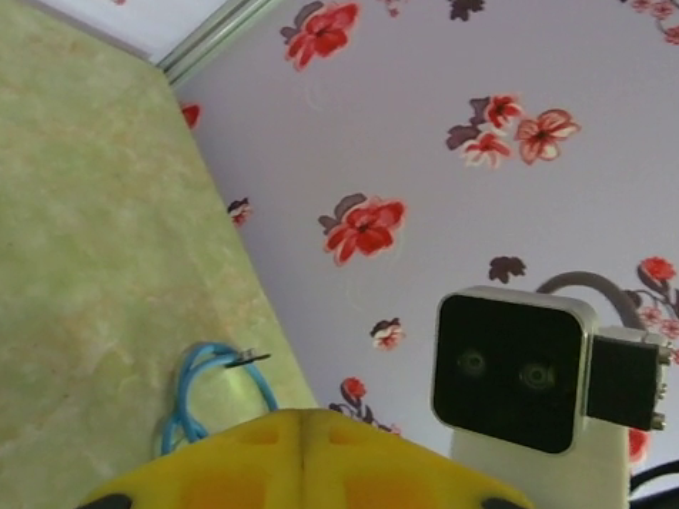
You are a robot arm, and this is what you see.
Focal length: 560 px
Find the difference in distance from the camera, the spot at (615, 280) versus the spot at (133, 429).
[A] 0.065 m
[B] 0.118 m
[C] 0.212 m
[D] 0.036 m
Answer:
[C] 0.212 m
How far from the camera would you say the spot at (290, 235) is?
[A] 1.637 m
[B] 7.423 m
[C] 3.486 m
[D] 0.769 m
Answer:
[D] 0.769 m
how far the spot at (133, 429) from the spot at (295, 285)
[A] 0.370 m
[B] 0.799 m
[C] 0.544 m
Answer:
[A] 0.370 m
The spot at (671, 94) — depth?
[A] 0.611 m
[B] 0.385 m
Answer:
[A] 0.611 m
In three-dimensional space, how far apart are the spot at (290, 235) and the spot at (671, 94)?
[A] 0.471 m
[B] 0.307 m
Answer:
[A] 0.471 m
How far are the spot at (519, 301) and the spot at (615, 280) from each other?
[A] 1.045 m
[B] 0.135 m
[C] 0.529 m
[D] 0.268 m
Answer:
[C] 0.529 m
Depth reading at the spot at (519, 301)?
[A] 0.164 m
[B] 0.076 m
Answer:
[A] 0.164 m
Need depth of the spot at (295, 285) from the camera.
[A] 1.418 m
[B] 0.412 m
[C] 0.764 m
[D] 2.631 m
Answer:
[C] 0.764 m
